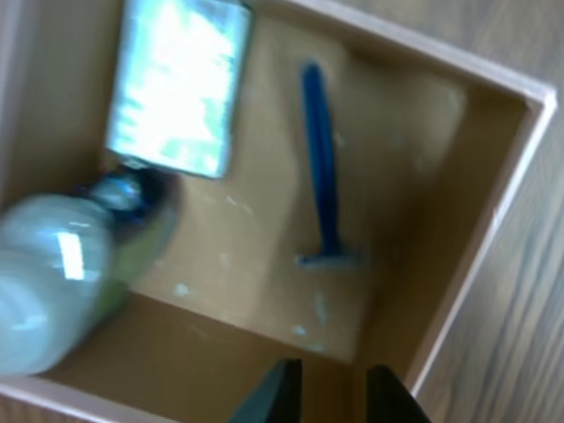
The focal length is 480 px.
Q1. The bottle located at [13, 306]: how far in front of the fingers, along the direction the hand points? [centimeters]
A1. 5.8

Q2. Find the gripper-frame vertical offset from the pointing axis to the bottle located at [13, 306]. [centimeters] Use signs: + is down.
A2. 2.6

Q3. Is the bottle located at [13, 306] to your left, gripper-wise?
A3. yes

